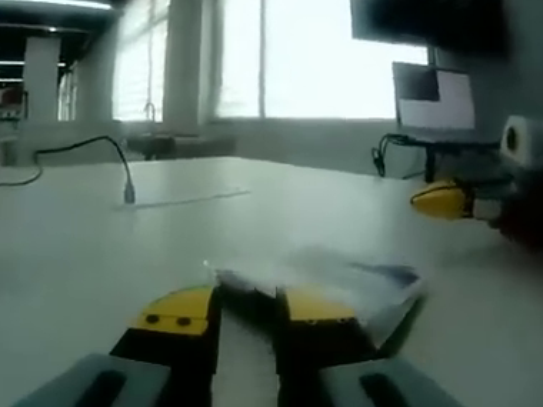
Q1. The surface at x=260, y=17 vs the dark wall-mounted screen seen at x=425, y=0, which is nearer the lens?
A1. The dark wall-mounted screen seen at x=425, y=0

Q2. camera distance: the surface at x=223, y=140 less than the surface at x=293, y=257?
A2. No

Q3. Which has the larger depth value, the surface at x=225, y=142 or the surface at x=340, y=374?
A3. The surface at x=225, y=142

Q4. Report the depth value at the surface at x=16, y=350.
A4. ~132 millimeters

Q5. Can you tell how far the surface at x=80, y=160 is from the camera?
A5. ~1009 millimeters

